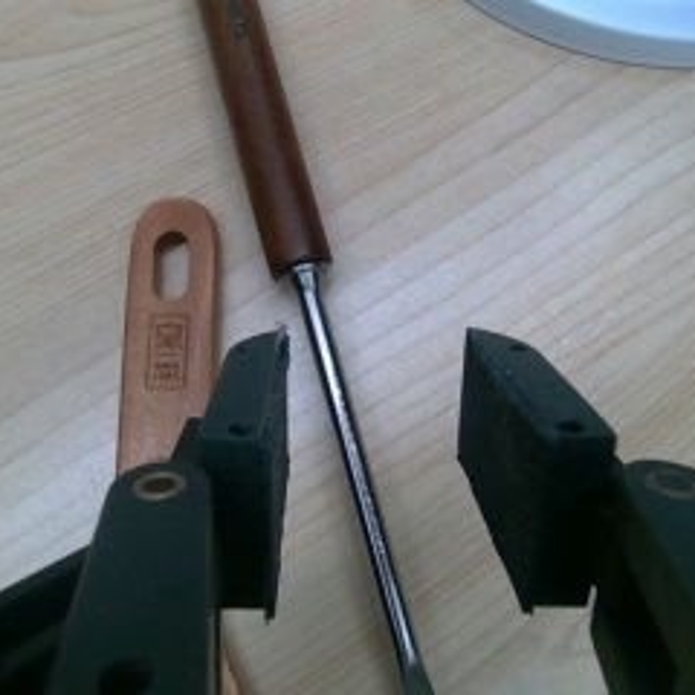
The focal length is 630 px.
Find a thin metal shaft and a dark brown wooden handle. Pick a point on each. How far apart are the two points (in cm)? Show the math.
Thin metal shaft: pixel (302, 276), depth: about 16.6 cm
Dark brown wooden handle: pixel (262, 120), depth: about 17.1 cm
Difference across the image: about 4.5 cm
Depth difference = 17.1 - 16.6 = 0.5 cm
Total distance = sqrt(difference across the image^2 + depth difference^2) = sqrt(4.5^2 + 0.5^2) = 4.5 cm
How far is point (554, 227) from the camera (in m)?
0.179
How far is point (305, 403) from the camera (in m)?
0.172
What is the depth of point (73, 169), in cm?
18.8
